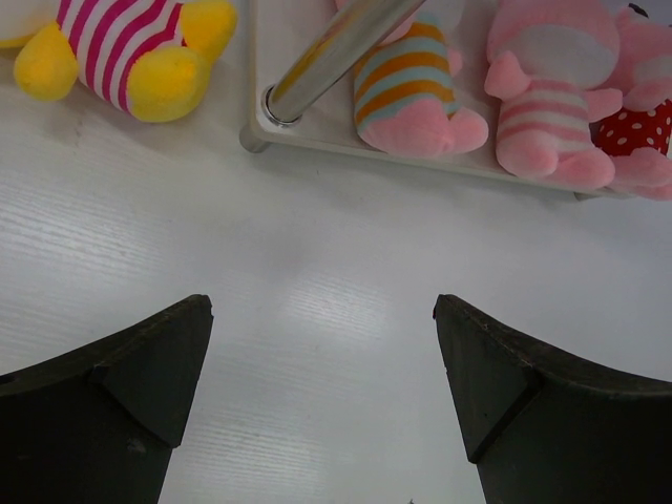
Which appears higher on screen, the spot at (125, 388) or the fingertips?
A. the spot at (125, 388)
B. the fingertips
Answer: B
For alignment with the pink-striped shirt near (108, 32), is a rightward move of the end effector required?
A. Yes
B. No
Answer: B
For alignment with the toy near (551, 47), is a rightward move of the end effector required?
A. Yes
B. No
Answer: A
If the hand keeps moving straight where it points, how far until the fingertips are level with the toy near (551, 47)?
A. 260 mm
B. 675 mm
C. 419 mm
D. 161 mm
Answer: A
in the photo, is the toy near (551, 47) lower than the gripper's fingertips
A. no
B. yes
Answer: A
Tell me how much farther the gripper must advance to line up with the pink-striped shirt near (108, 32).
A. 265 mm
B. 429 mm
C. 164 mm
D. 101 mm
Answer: C
